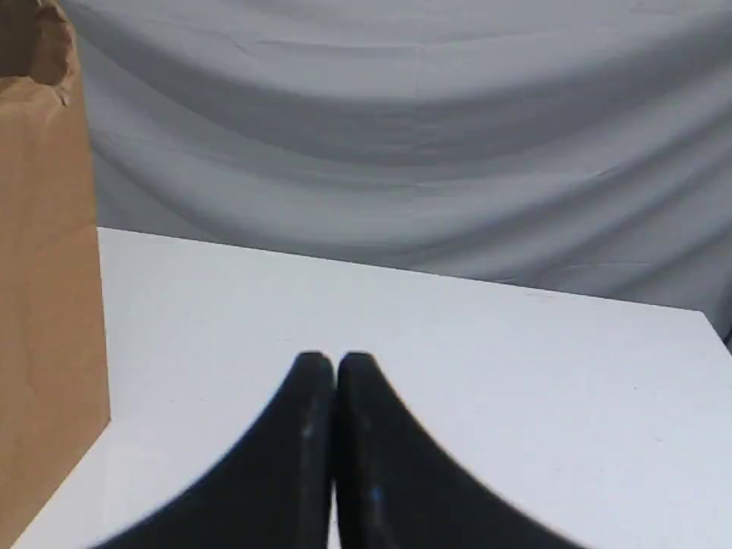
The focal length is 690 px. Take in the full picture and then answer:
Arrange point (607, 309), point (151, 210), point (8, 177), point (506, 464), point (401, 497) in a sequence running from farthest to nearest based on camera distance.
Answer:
1. point (151, 210)
2. point (607, 309)
3. point (506, 464)
4. point (8, 177)
5. point (401, 497)

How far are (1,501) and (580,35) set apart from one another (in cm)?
111.5

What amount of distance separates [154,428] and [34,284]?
6.23 inches

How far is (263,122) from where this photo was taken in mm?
1331

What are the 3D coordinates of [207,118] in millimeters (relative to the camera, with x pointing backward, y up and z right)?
(-1342, 307, -311)

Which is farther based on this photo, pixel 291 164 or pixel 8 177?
pixel 291 164

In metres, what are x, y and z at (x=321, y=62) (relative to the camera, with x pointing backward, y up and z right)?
(-1.267, 0.394, -0.082)

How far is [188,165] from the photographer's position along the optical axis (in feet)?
4.547

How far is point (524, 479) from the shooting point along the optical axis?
0.466 metres

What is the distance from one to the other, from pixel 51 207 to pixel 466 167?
41.52 inches

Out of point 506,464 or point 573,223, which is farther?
point 573,223

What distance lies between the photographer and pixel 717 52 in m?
1.168

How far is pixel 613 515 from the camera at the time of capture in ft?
1.466

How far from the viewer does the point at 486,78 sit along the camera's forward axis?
4.047ft

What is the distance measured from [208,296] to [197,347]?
85mm

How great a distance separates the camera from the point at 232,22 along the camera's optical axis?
125.9 cm

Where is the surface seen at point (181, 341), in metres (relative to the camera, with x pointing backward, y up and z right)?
(-0.564, -0.054, -0.150)

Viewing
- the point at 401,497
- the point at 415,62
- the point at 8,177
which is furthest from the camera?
the point at 415,62

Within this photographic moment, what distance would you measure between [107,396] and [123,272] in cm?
23.0

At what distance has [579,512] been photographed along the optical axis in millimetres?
446

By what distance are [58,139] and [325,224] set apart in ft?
3.550

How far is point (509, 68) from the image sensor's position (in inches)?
48.01

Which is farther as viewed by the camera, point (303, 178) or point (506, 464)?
point (303, 178)
